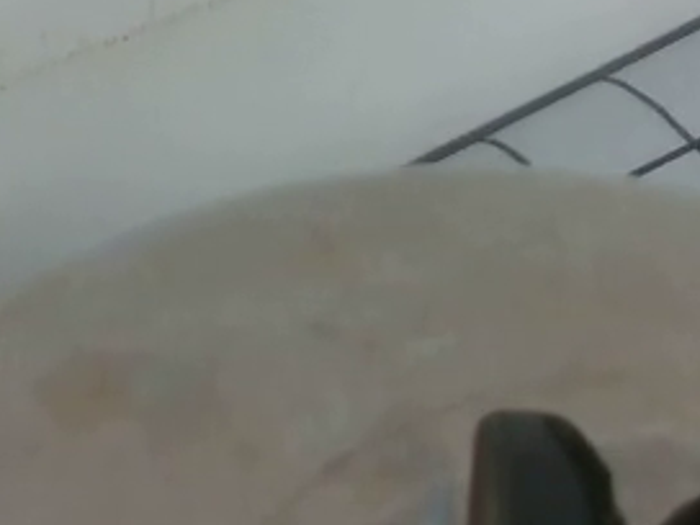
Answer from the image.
the surface at 212,135 z distance from camera: 0.430 m.
depth at the surface at 186,83: 0.406 m.
range to the surface at 1,196: 0.381 m.
estimated depth of the surface at 261,11: 0.409 m.
the surface at 96,34–the surface at 554,91 distance: 0.225 m.
camera proximity the surface at 554,91 vs the surface at 19,75: The surface at 19,75.
the surface at 96,34 depth estimate: 0.369 m.
